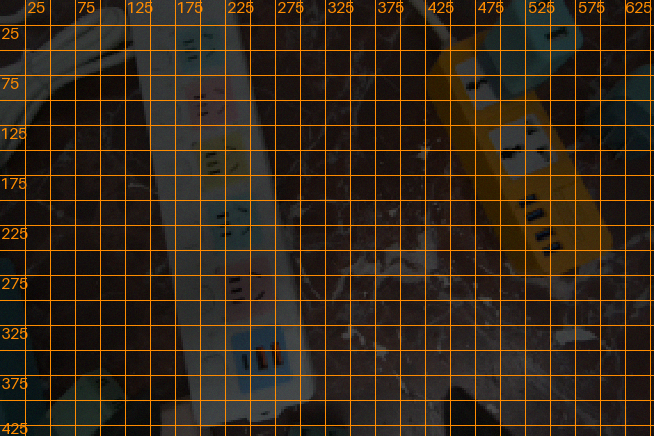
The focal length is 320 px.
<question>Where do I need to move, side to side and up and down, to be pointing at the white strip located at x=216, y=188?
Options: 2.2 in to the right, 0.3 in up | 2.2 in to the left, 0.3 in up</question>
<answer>2.2 in to the left, 0.3 in up</answer>
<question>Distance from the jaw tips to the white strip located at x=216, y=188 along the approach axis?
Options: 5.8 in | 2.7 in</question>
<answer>5.8 in</answer>
